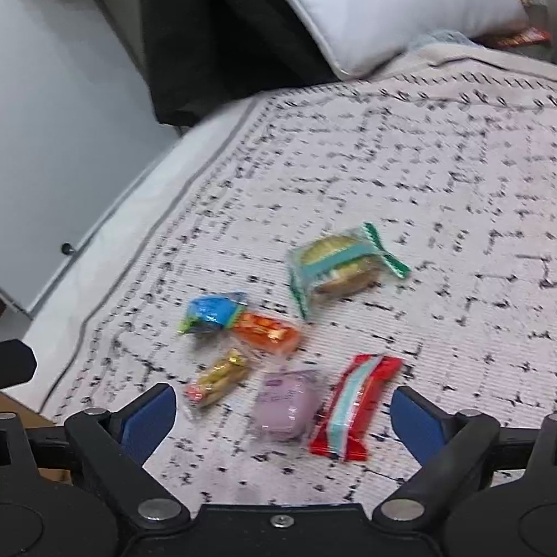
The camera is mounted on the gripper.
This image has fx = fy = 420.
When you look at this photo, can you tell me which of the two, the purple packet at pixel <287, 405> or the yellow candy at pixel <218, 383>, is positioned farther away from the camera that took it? Measured from the camera, the farther of the purple packet at pixel <287, 405> and the yellow candy at pixel <218, 383> is the yellow candy.
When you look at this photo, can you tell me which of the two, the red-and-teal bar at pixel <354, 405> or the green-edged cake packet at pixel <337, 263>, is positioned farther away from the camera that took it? Measured from the camera, the farther of the red-and-teal bar at pixel <354, 405> and the green-edged cake packet at pixel <337, 263> is the green-edged cake packet.
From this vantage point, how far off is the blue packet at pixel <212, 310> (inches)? Measured from the camera, the blue packet at pixel <212, 310> is 11.2 inches away.
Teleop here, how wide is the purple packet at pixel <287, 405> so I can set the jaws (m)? The width of the purple packet at pixel <287, 405> is 0.037 meters.
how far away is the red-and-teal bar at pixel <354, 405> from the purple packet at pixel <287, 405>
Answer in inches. The estimated distance from the red-and-teal bar at pixel <354, 405> to the purple packet at pixel <287, 405> is 1.5 inches.
